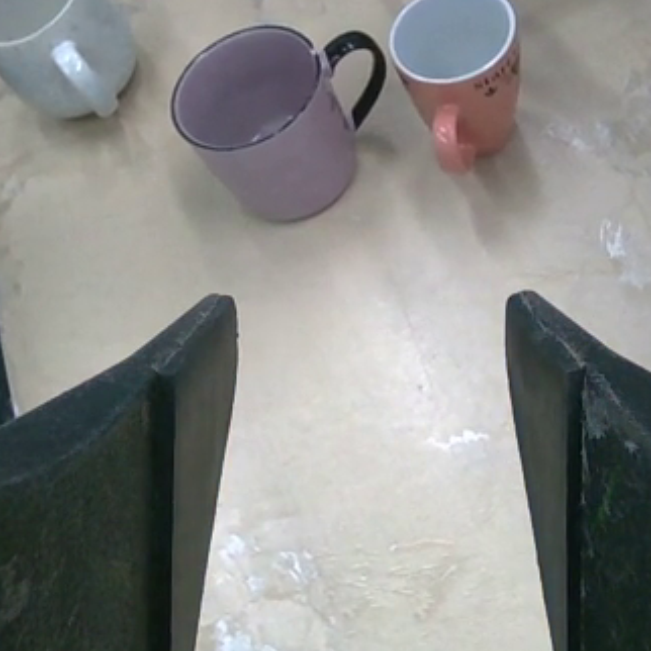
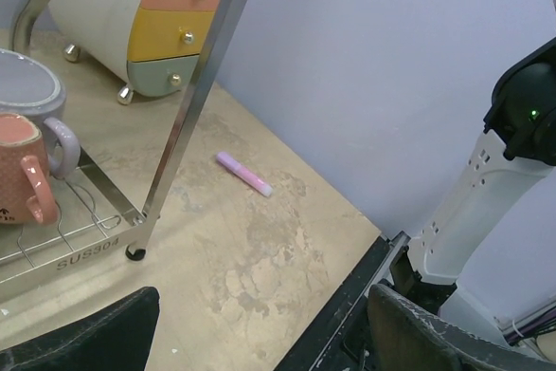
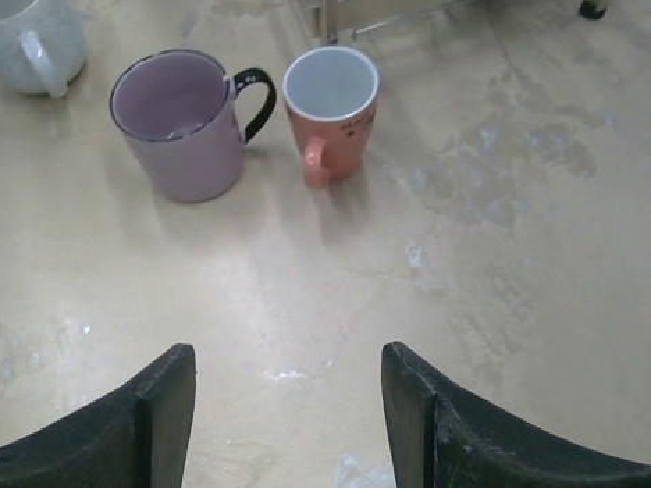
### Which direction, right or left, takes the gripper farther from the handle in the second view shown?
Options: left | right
right

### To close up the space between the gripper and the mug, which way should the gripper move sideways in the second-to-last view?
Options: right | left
left

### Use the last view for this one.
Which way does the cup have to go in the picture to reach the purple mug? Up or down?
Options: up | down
down

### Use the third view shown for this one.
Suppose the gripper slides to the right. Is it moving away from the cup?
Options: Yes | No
Yes

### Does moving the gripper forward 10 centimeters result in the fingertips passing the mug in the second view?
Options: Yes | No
No

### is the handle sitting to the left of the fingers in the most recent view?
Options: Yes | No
Yes

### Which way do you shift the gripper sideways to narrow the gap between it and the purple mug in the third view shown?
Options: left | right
left

